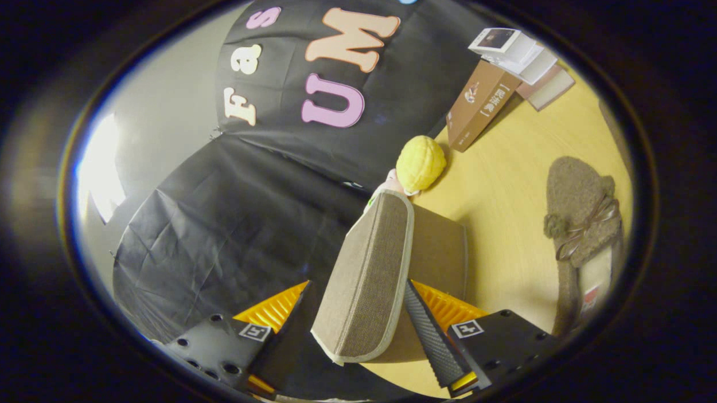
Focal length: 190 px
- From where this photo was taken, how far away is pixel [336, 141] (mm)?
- Maybe 935mm.
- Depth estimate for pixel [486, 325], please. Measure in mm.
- Roughly 54mm.
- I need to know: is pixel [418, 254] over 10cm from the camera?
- yes
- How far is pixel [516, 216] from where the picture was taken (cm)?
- Roughly 18.7cm.
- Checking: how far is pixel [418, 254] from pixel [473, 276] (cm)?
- Around 10.7cm.
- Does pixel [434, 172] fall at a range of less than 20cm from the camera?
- no
